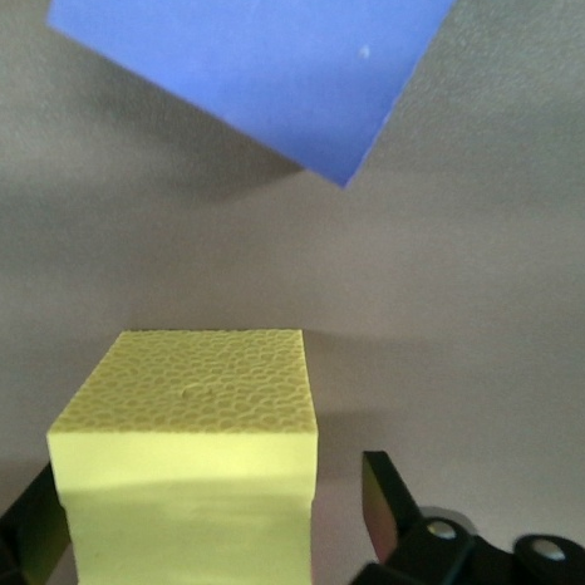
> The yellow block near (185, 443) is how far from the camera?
105 mm
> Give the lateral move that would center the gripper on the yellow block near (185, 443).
left by 5 mm
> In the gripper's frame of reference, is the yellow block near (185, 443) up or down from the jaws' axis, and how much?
up by 32 mm
